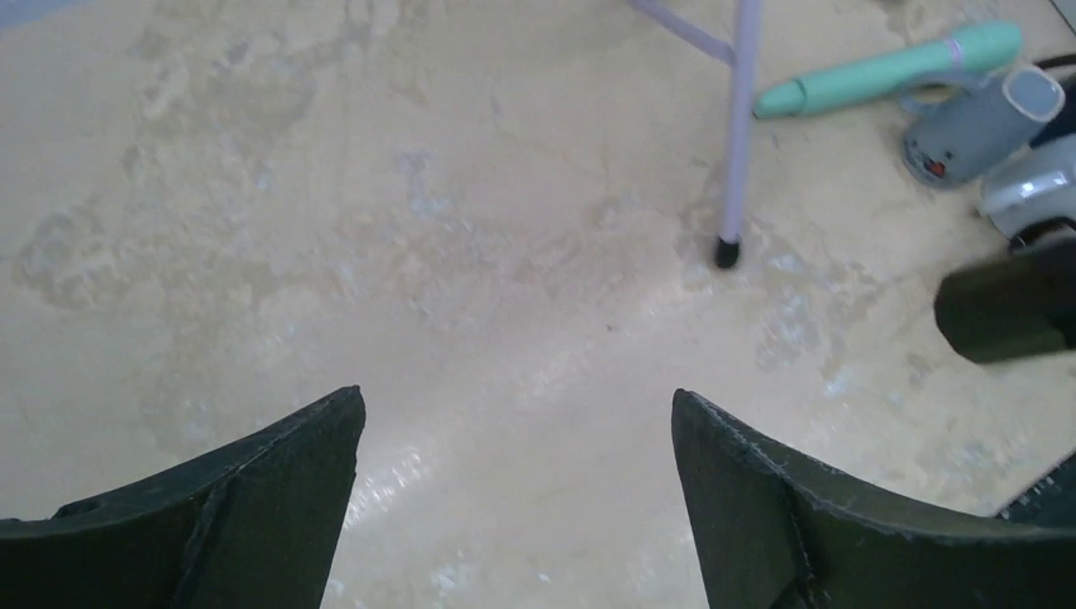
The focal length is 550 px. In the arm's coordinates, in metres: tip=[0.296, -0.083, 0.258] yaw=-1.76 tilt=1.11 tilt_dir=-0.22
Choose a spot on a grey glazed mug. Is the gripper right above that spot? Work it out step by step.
Grey glazed mug: pixel (973, 127)
Going straight down, the gripper lands at: (510, 434)
Offset right in the picture: about 0.343 m
Offset up in the picture: about 0.224 m
Picture right, in the arm's axes = (cos(yaw), sin(yaw)) = (cos(-1.76), sin(-1.76)) = (-0.188, -0.982)
Picture up, in the arm's axes = (-sin(yaw), cos(yaw)) = (0.982, -0.188)
Move = offset right * picture right + offset up * picture up = 0.343 * (-0.188, -0.982) + 0.224 * (0.982, -0.188) = (0.155, -0.379) m
New position = tip + move = (0.296, -0.083) + (0.155, -0.379) = (0.451, -0.462) m
Length of the move = sqrt(0.155^2 + (-0.379)^2) = 0.409 m
Lined up (within 0.02 m)? 0.409 >= 0.02, so no
